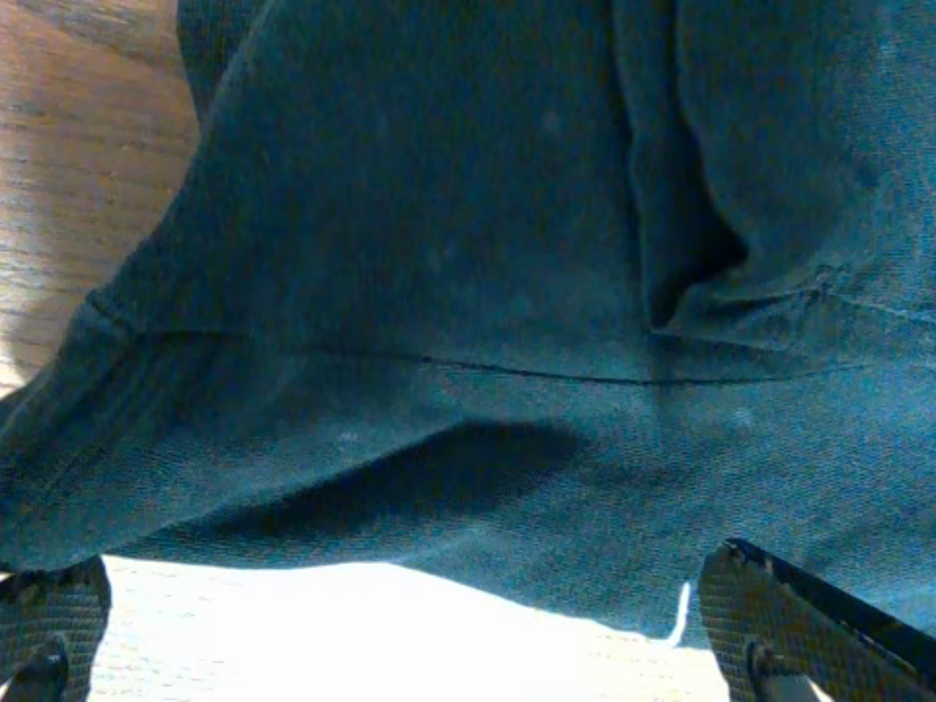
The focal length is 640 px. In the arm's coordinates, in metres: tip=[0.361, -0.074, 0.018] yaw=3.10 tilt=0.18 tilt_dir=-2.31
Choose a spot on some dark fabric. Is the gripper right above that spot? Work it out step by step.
Dark fabric: at (560, 312)
Where the gripper would land: (385, 488)
Gap right in the image ≈ 0.031 m
Gap up in the image ≈ 0.033 m
Image right, in the arm's axes = (cos(yaw), sin(yaw)) = (cos(3.10), sin(3.10)) = (-0.999, 0.042)
Image up, in the arm's axes = (-sin(yaw), cos(yaw)) = (-0.042, -0.999)
Move = gap right · image right + gap up · image up = 0.031 · (-0.999, 0.042) + 0.033 · (-0.042, -0.999) = (-0.032, -0.032) m
Target = tip + move = (0.361, -0.074) + (-0.032, -0.032) = (0.329, -0.106) m
Length of the move = √((-0.032)² + (-0.032)²) = 0.045 m
Lined up (within 0.02 m)? 0.045 ≥ 0.02, so no
